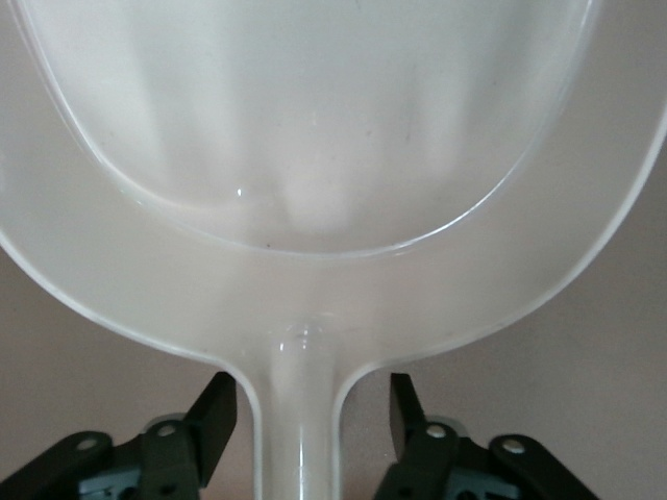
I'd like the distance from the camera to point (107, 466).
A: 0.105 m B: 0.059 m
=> A: 0.105 m
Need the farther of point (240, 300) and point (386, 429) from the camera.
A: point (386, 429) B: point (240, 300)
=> A: point (386, 429)
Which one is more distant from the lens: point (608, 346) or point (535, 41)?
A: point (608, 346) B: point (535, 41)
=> A: point (608, 346)
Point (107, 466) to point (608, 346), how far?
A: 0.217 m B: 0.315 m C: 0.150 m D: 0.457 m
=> A: 0.217 m
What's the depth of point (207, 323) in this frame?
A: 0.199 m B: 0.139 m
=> B: 0.139 m
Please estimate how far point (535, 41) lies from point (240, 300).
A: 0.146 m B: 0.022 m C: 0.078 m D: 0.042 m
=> A: 0.146 m
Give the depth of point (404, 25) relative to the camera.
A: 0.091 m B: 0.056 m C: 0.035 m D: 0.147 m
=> D: 0.147 m
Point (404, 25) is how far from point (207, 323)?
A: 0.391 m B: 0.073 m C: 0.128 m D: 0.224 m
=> C: 0.128 m
